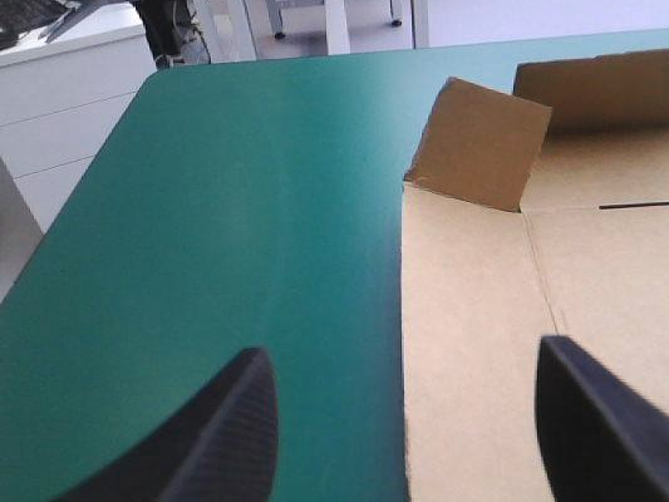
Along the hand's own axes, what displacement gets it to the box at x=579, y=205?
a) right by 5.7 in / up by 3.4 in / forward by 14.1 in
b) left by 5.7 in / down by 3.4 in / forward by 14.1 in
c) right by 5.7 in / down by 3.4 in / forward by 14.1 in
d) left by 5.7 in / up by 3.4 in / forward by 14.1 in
c) right by 5.7 in / down by 3.4 in / forward by 14.1 in
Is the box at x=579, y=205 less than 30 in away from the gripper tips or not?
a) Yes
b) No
a) Yes
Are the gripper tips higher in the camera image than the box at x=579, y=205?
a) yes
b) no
b) no
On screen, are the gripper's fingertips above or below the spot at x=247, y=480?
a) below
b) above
b) above
